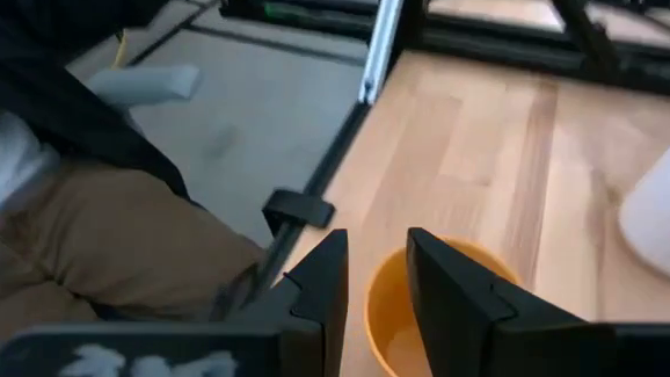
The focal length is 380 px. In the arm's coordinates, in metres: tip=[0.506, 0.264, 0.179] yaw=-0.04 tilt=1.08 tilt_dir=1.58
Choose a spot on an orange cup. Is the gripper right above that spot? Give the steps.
Orange cup: at (403, 364)
Where the gripper would land: below the image
Gap right in the image ≈ 0.016 m
Gap up in the image ≈ 0.013 m
Image right, in the arm's axes = (cos(yaw), sin(yaw)) = (cos(-0.04), sin(-0.04)) = (0.999, -0.040)
Image up, in the arm's axes = (-sin(yaw), cos(yaw)) = (0.040, 0.999)
Move = gap right × image right + gap up × image up = 0.016 × (0.999, -0.040) + 0.013 × (0.040, 0.999) = (0.017, 0.012) m
New position = tip + move = (0.506, 0.264) + (0.017, 0.012) = (0.523, 0.276) m
Distance to move = √(0.017² + 0.012²) = 0.021 m
Lined up (within 0.02 m)? 0.021 ≥ 0.02, so no
